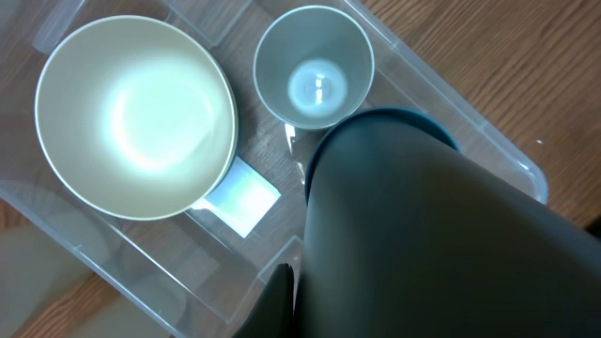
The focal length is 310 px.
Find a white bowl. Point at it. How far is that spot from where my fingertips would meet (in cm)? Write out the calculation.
Where the fingertips would meet: pixel (299, 278), depth ≈ 9.5 cm
White bowl: pixel (136, 120), depth ≈ 31.7 cm
Forward = object depth - fingertip depth = 31.7 - 9.5 = 22.2 cm
Right of the fingertips ≈ -17.2 cm
Down from the fingertips ≈ -8.6 cm
Distance = √(forward² + right² + down²) = √(22.2² + (-17.2)² + (-8.6)²) = 29.4 cm
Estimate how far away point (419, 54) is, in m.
0.324
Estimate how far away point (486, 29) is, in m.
0.317
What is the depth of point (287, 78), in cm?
26.7
